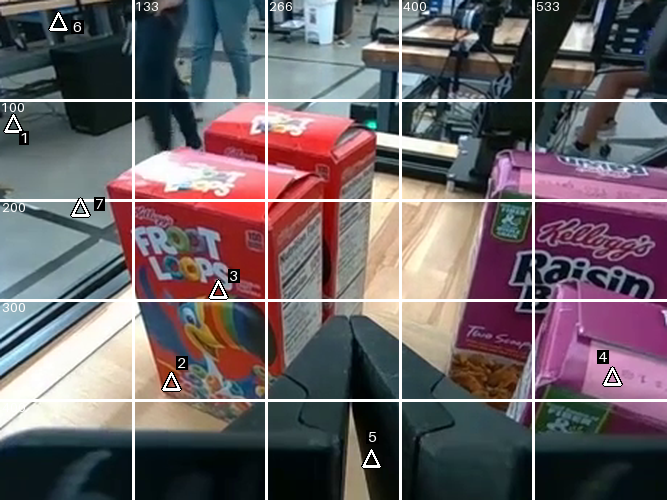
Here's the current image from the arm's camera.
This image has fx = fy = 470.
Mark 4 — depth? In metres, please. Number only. 0.1
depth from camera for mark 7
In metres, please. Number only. 2.4
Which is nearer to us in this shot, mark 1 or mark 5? mark 5
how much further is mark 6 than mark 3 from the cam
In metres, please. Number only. 3.2
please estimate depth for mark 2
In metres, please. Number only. 0.2
